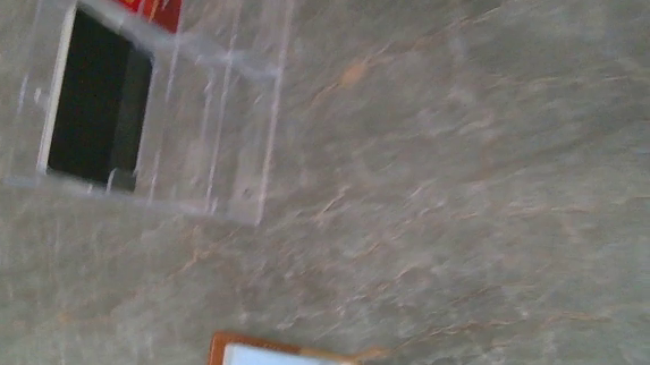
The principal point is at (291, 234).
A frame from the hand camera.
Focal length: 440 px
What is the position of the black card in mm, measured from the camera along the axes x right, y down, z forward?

[-105, -73, 234]

